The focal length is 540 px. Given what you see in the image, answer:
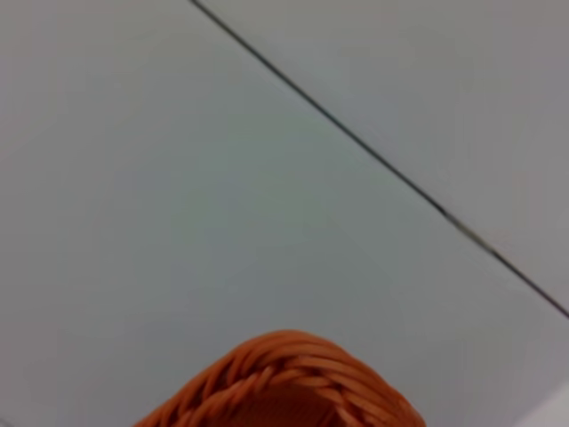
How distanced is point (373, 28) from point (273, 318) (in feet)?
0.703

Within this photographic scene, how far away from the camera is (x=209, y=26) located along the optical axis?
0.355m

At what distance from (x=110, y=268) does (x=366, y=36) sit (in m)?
0.237

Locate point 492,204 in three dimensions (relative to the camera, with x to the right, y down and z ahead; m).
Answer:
(0.142, -0.007, 0.380)

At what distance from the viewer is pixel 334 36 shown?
13.84 inches

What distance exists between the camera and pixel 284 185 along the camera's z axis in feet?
1.261

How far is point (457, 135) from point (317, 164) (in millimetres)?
96

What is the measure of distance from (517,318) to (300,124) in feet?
0.726

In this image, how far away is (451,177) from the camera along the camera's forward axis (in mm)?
376

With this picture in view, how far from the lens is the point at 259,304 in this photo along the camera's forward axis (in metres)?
0.399

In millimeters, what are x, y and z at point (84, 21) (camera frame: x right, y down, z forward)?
(-134, -125, 353)

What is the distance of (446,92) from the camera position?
35.6 cm

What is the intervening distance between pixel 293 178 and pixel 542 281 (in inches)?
7.72

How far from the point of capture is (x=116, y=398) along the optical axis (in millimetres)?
415

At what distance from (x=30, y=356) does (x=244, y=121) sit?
236mm

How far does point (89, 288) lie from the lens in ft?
1.280

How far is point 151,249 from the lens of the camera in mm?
384

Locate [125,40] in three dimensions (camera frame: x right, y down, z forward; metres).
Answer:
(-0.108, -0.115, 0.357)
